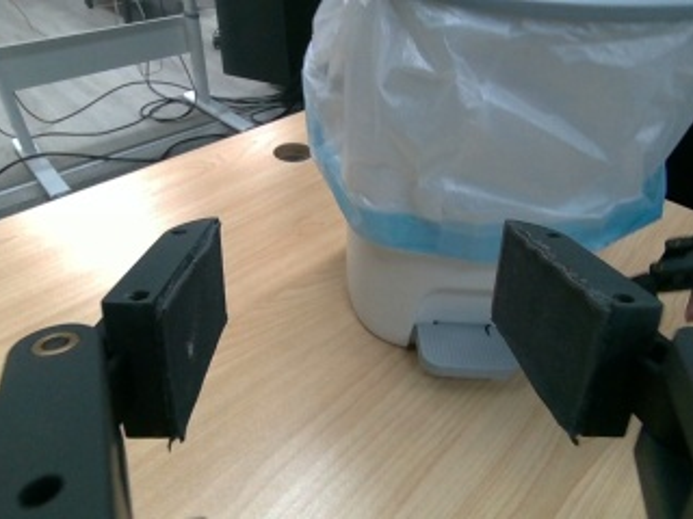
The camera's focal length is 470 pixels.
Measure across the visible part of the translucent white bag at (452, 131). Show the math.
Actual size ≈ 20.9 cm
Endpoints: (310, 131), (685, 131)
Size in the image = 685 − 310 = 375 px
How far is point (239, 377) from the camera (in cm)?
33.2
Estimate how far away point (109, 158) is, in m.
1.75
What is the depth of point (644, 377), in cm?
7.4
